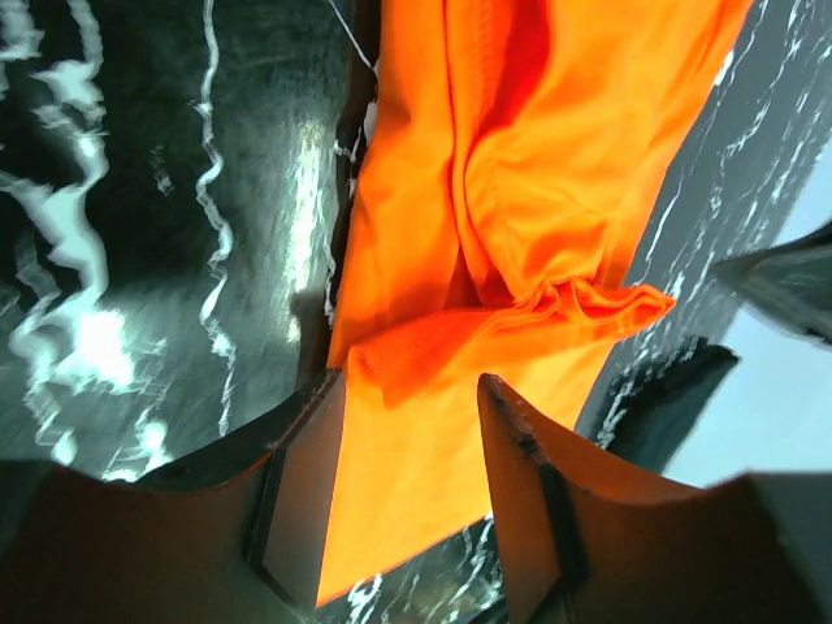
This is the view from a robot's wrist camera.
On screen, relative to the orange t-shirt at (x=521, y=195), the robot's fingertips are lower.
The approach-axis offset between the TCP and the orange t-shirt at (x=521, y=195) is 10 centimeters.
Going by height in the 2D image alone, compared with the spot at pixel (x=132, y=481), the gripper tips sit higher.
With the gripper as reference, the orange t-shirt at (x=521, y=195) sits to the right.
